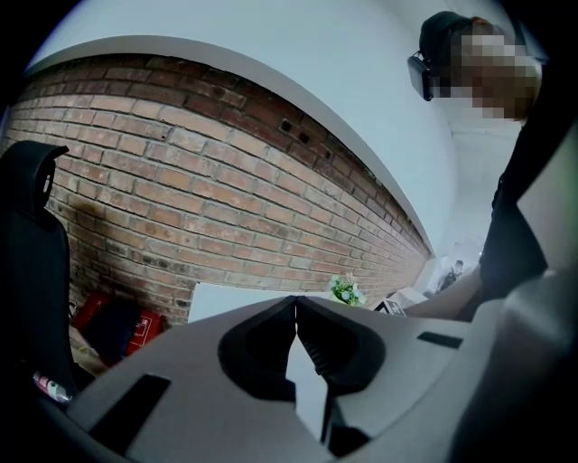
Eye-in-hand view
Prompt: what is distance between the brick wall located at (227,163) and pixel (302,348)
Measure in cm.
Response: 63 cm

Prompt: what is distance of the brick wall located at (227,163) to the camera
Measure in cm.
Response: 37 cm

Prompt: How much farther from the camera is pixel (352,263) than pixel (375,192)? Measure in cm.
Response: 11 cm

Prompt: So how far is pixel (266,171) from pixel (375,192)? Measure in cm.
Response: 60 cm

